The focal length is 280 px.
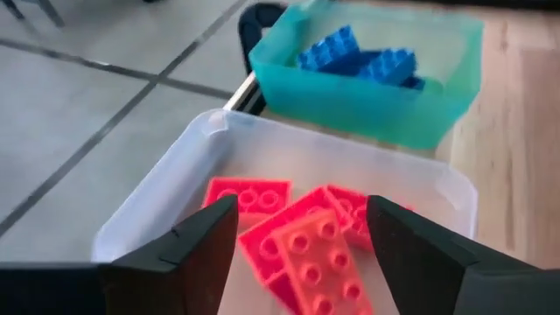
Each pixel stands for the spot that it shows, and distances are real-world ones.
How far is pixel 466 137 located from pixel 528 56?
0.156m

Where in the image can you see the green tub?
[367, 100]

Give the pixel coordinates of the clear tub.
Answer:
[166, 206]

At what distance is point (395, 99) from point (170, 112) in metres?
1.623

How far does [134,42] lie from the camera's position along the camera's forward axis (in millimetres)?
2195

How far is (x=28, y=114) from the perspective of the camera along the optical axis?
1.765m

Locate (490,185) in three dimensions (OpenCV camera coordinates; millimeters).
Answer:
(164, 20, 221)

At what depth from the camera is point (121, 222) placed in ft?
0.539

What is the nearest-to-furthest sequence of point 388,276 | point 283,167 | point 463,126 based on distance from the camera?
point 388,276 → point 283,167 → point 463,126

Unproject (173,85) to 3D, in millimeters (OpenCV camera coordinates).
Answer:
(-690, -477, 1798)

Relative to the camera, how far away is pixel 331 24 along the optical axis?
0.313 m

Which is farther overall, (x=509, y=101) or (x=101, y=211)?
(x=101, y=211)

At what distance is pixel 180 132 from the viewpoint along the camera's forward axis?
1.530 meters

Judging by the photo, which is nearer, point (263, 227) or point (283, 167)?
point (263, 227)

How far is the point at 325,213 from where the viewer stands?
144mm

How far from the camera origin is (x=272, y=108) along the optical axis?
0.288 meters

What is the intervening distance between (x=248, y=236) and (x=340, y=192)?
7.5cm

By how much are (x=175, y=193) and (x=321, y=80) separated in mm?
142

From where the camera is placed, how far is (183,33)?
2210mm
